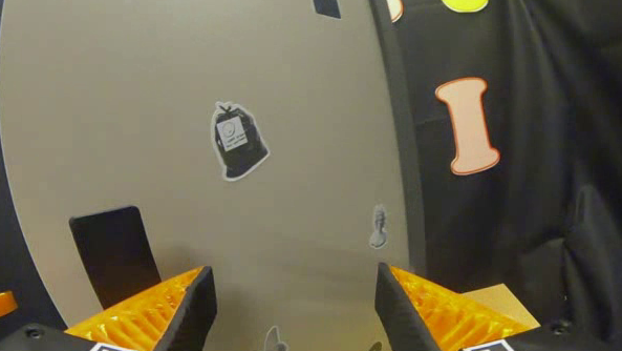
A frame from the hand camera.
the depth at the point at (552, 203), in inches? 24.4 in
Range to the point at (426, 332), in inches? 3.6 in
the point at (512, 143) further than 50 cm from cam Yes
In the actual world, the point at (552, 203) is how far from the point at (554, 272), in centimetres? 20.0 cm
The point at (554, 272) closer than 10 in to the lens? No
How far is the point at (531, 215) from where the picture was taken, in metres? 0.647 m
